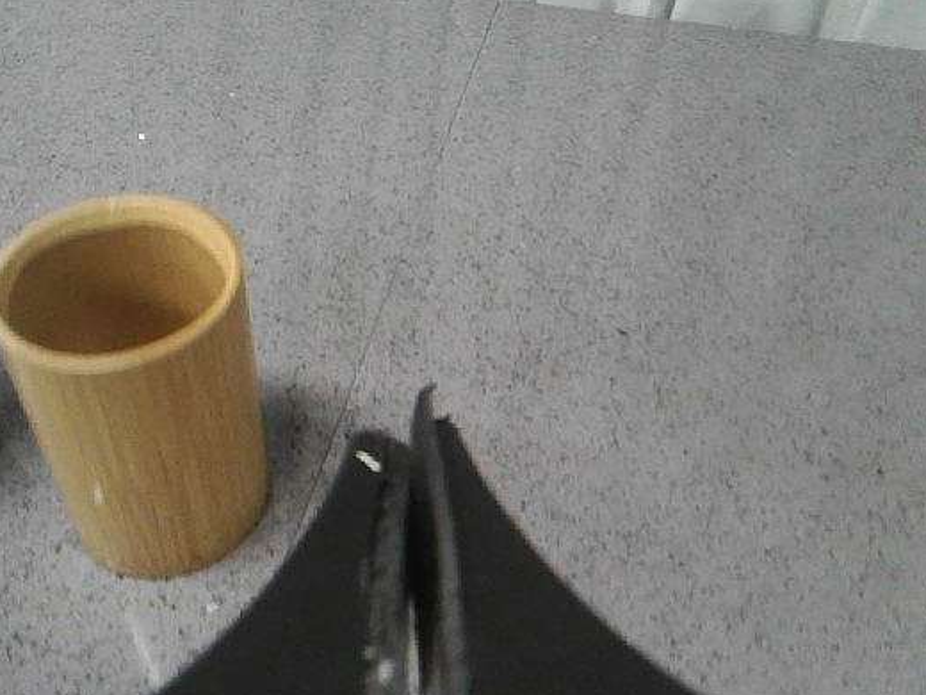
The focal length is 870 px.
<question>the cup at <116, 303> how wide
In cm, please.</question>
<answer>The cup at <116, 303>: about 7.6 centimetres.</answer>
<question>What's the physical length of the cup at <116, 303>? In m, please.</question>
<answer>My estimate is 0.147 metres.</answer>
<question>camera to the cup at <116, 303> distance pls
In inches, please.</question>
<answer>13.3 inches from the camera.</answer>
